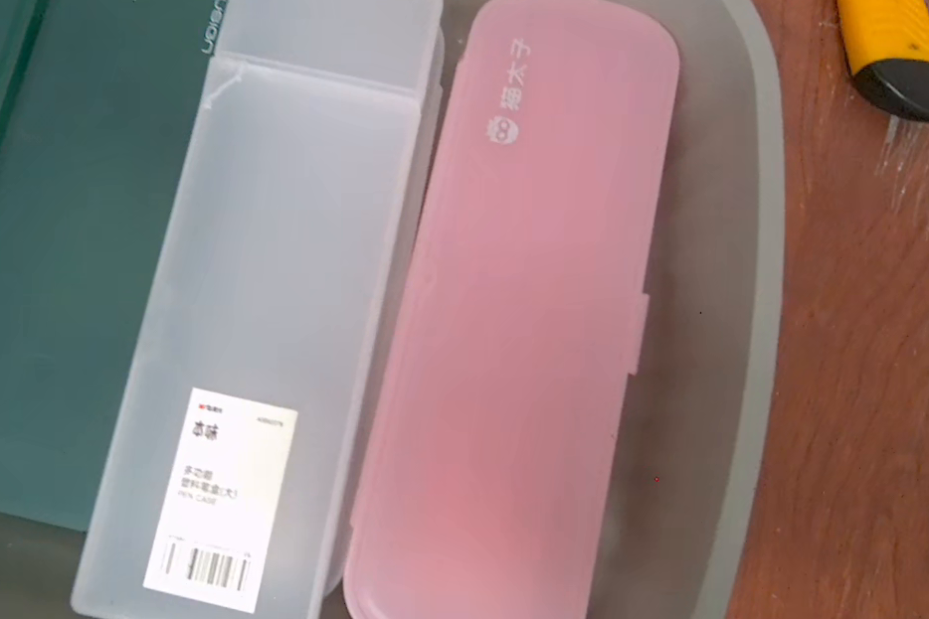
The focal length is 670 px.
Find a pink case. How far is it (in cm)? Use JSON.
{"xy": [526, 303], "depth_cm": 21.9}
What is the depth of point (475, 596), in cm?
20.4
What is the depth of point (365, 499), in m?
0.209
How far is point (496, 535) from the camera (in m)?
0.207
